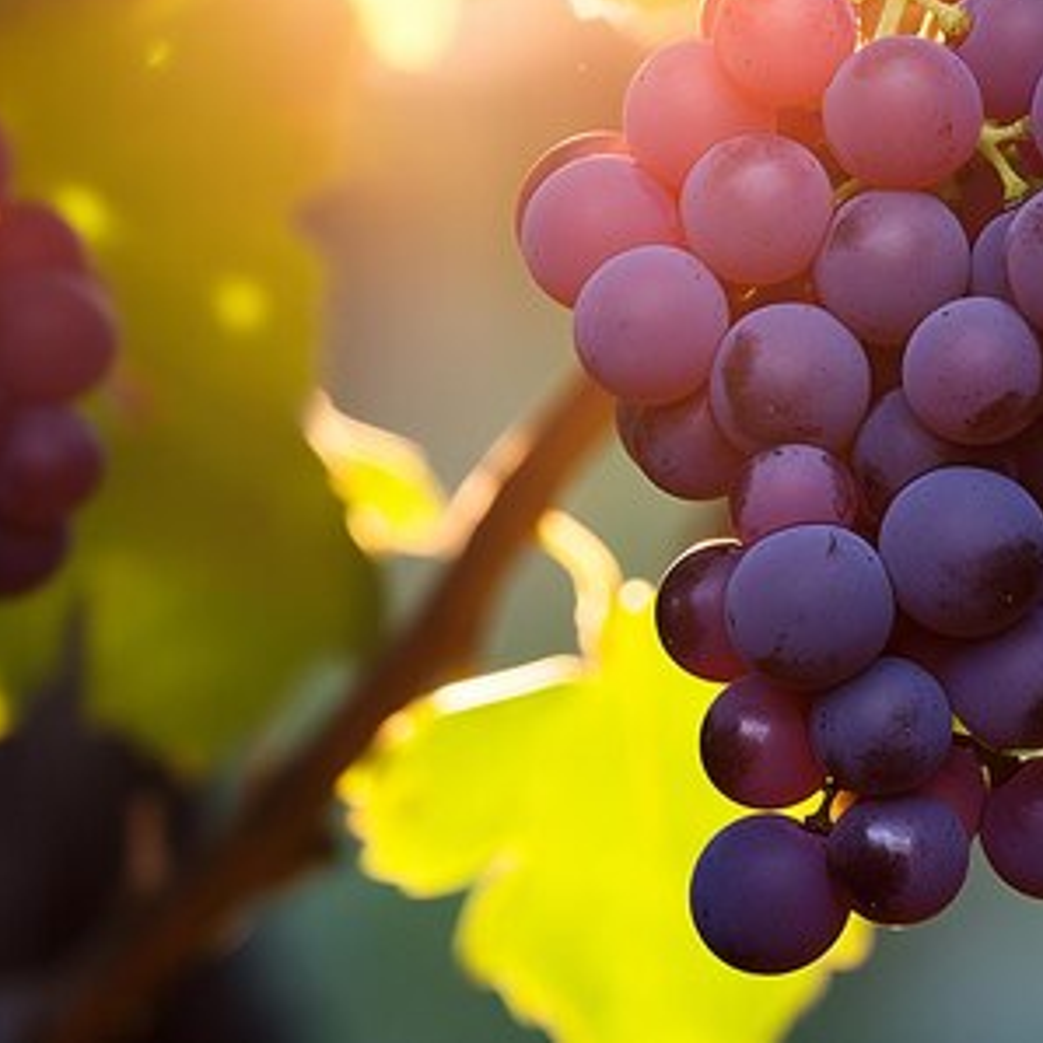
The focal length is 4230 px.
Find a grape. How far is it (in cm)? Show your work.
Location: (810, 607)
Edge pixels: (729, 635), (883, 579)
Size in the image = √((883 − 729)² + (635 − 579)²) = 164 px
True size ≈ 1.6 cm
Distance = focal length × true size / size in the image = 4230 × 1.6 / 164 = 41.3 cm
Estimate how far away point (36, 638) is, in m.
0.713
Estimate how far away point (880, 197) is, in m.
0.425
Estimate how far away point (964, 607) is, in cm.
41.0
